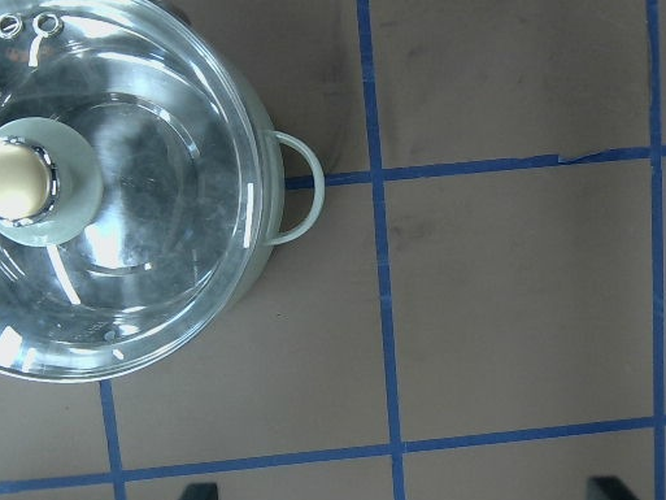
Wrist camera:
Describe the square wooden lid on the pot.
The lid is round and see-through, not square wood.
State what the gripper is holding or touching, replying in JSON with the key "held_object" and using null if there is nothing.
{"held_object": null}
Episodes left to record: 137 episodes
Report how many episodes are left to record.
137 episodes
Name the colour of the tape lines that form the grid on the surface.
The tape lines are blue.
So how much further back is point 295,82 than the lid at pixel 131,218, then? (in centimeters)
Looks like 7.1 cm.
